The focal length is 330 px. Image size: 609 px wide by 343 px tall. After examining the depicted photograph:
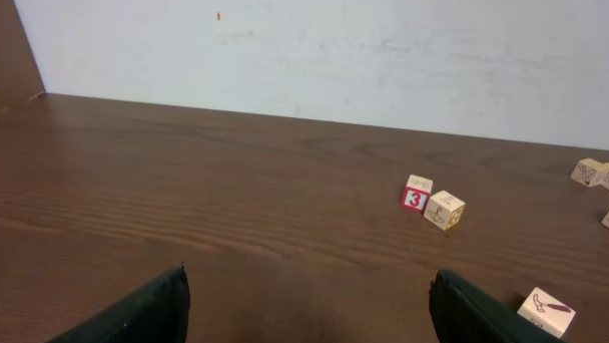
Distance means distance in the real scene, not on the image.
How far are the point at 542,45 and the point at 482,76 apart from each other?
0.316 feet

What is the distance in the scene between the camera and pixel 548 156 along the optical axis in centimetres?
54.8

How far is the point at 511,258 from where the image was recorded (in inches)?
13.36

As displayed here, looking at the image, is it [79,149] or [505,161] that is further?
[505,161]

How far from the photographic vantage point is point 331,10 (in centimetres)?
51.2

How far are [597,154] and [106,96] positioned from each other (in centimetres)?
91.7

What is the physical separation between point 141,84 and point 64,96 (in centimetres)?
16.9

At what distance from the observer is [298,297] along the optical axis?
0.935 feet

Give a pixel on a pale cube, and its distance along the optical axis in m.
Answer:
(547, 312), 0.250 m

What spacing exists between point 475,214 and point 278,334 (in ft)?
0.937

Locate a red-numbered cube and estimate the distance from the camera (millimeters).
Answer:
(417, 193), 387 millimeters

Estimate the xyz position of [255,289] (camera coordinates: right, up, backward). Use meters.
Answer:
(-0.043, -0.105, -0.290)

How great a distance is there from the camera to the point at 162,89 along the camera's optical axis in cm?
61.0

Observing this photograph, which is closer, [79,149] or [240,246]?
[240,246]

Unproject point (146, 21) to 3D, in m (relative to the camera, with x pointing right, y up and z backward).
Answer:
(-0.266, 0.253, -0.548)

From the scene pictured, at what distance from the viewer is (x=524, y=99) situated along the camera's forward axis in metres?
0.555

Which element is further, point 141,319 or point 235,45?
point 235,45

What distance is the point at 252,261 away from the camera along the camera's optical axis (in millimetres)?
317

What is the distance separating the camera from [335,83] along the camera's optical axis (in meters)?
0.572
